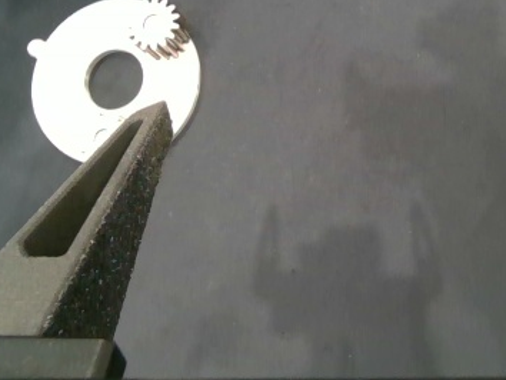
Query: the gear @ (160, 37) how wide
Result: Around 4.2 cm
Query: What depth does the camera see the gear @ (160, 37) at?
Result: Around 36.1 cm
